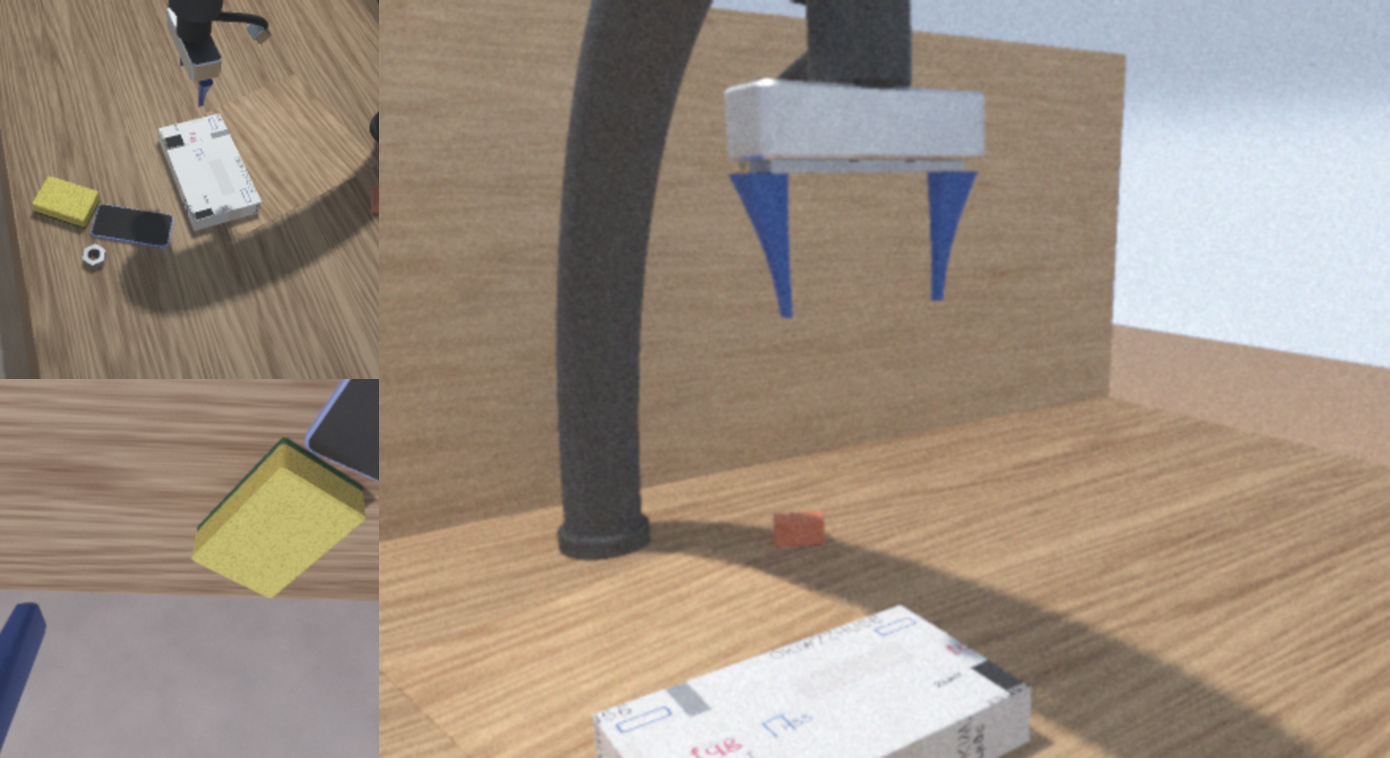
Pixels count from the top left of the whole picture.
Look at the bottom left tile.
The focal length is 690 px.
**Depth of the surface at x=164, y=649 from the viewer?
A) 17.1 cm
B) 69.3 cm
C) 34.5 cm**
B) 69.3 cm

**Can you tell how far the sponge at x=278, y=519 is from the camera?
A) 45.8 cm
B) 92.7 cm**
A) 45.8 cm

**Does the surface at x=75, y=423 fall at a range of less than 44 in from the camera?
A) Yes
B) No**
A) Yes

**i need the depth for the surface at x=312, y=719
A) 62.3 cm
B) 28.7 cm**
A) 62.3 cm

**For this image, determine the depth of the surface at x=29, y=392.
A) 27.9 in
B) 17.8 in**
B) 17.8 in

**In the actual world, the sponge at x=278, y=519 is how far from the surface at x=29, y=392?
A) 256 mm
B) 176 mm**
B) 176 mm

